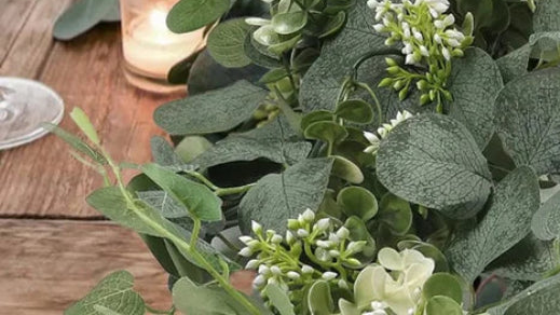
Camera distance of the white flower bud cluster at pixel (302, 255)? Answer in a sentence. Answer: The camera is 0.789m from the white flower bud cluster at pixel (302, 255).
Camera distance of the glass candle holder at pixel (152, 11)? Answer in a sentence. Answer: The camera is 1.083m from the glass candle holder at pixel (152, 11).
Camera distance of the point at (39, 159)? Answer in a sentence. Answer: The camera is 1.025m from the point at (39, 159).
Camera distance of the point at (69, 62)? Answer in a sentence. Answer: The camera is 1.123m from the point at (69, 62).
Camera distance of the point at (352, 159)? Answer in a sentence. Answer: The camera is 0.834m from the point at (352, 159).
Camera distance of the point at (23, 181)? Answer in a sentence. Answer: The camera is 1.007m from the point at (23, 181).
